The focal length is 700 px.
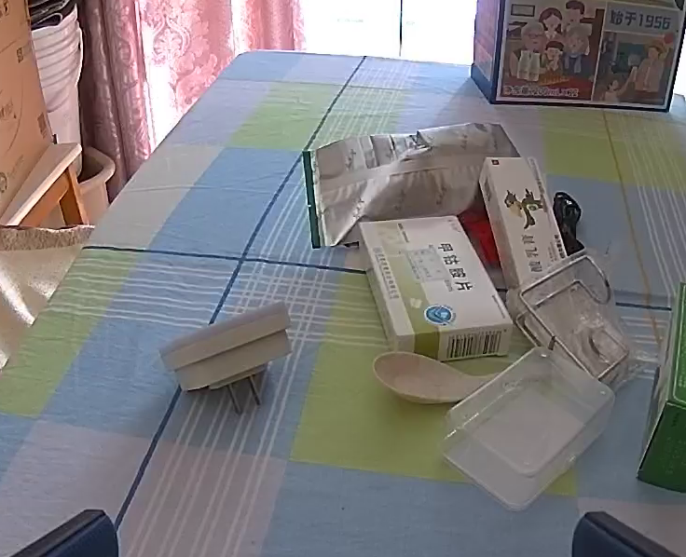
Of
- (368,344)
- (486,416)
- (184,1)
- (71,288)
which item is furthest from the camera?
(184,1)

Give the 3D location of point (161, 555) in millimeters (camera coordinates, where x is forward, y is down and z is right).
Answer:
(294, 126, -84)

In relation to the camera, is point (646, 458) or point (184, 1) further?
point (184, 1)

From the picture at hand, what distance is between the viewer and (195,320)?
1.440 ft

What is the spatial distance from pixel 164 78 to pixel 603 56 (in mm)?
1295

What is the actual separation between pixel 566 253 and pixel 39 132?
1.291m

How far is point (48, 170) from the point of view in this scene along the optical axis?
1363 millimetres

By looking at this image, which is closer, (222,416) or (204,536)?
(204,536)

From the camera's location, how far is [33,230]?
1035mm

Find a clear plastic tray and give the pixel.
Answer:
(526, 426)

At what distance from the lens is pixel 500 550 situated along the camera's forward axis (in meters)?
0.297

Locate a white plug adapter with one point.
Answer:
(229, 348)

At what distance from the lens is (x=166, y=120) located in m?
1.786

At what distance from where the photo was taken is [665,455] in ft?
1.028

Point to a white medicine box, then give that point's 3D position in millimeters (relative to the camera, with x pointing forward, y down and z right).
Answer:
(433,284), at (428, 3, 56)

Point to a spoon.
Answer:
(415, 376)

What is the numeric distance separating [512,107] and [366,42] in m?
1.153

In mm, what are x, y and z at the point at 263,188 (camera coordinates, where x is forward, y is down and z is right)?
(572, -75, -66)

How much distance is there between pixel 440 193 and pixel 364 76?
33.7cm

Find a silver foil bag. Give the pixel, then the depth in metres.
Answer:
(405,173), 0.498 metres

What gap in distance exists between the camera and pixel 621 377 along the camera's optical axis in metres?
0.378

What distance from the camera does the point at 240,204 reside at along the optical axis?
0.553m
